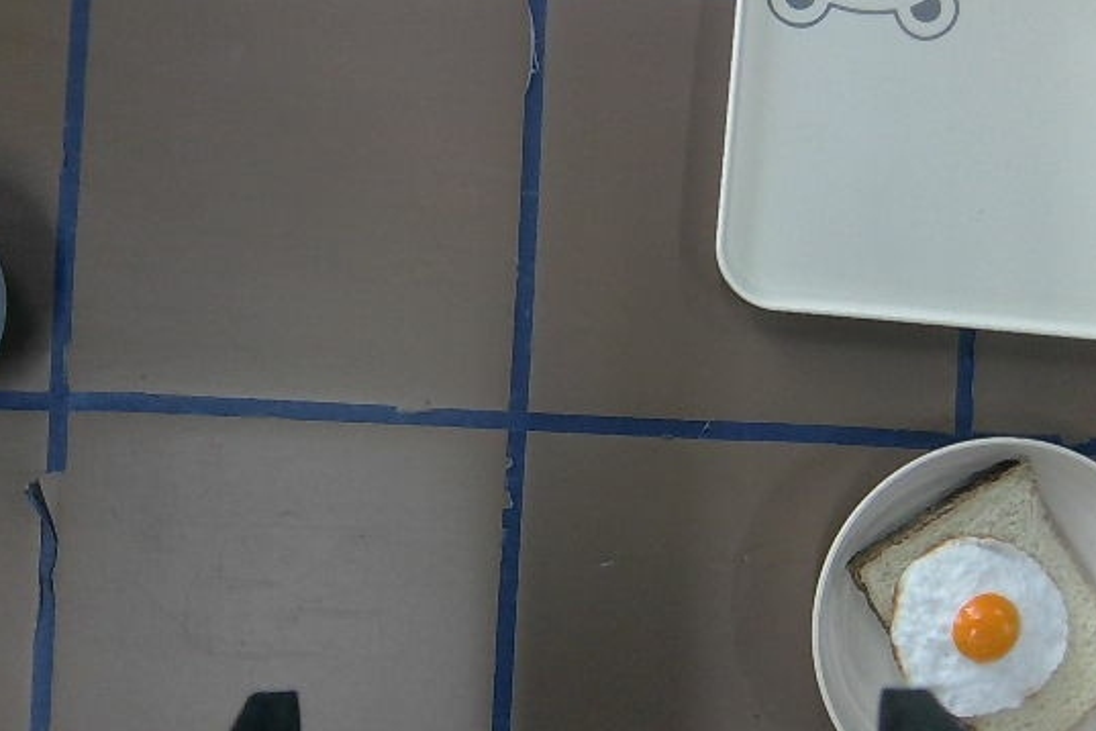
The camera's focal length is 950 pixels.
Query: How wide is the fried egg at pixel (x=980, y=617) from the gripper's point of view?
A) 41 mm B) 93 mm C) 62 mm
Result: B)
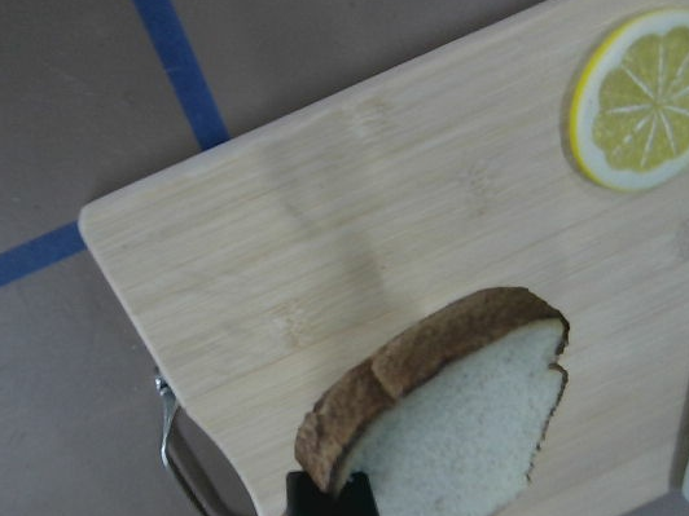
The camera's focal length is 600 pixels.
Query: How wide is the bread at pixel (x=442, y=415) from the gripper's point of view?
A) 128 mm B) 63 mm C) 184 mm D) 90 mm
Result: B)
